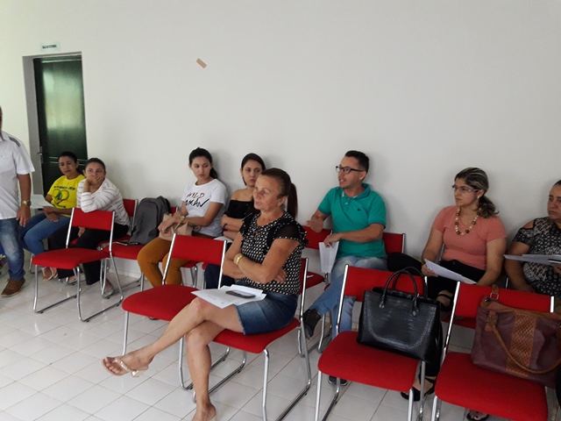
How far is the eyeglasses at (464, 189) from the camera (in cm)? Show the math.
Opposite edges: (451, 186), (477, 191)
Actual size ≈ 15.2 cm
Apparent size = √((477 - 451)² + (191 - 186)²) = 26 px
Focal length ≈ 450 px
Distance from the camera = focal length · actual size / apparent size = 450 · 15.2 / 26 = 263.1 cm
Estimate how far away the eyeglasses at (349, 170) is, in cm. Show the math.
Opposite edges: (335, 166), (362, 171)
Actual size ≈ 18.2 cm
Apparent size = √((362 - 335)² + (171 - 166)²) = 27 px
Distance from the camera = focal length · actual size / apparent size = 450 · 18.2 / 27 = 303.3 cm
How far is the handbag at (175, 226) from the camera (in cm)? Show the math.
Opposite edges: (158, 227), (192, 227)
Actual size ≈ 26.5 cm
Apparent size = 192 - 158 = 34 px
Distance from the camera = focal length · actual size / apparent size = 450 · 26.5 / 34 = 350.7 cm
